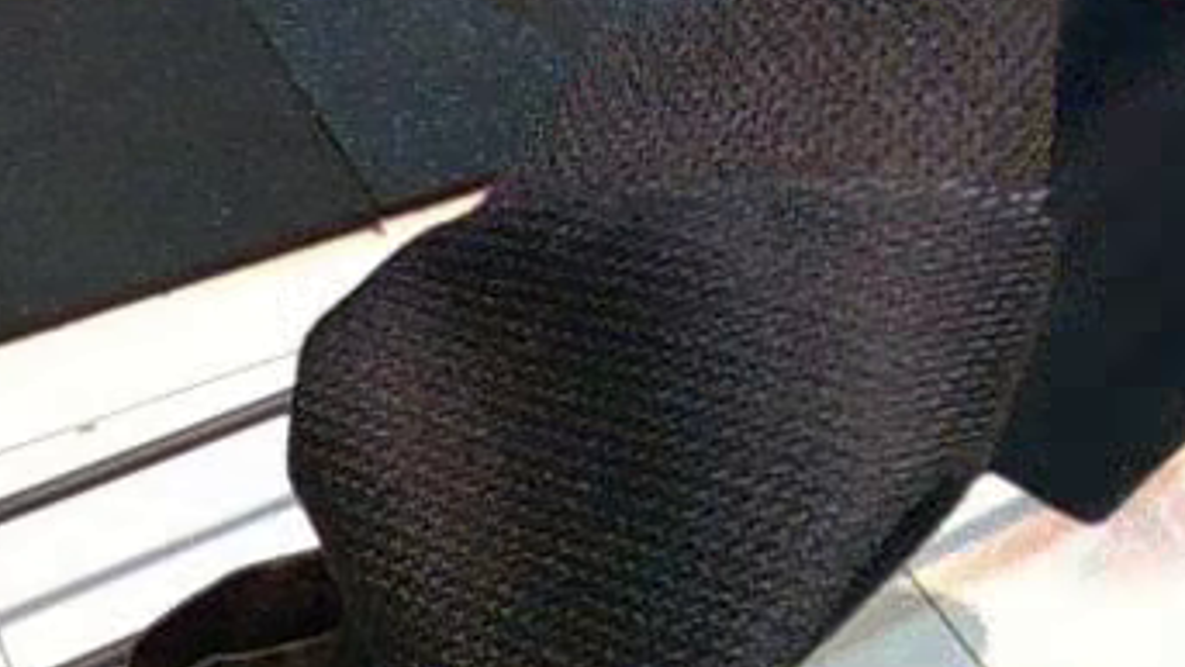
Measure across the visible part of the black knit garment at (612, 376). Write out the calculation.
Physical span ≈ 3.4 cm
Edge pixels: (417, 242), (893, 569)
Apparent span = √((893 − 417)² + (569 − 242)²) = 577 px
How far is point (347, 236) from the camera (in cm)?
100.2
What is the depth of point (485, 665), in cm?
7.3
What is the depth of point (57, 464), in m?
0.867
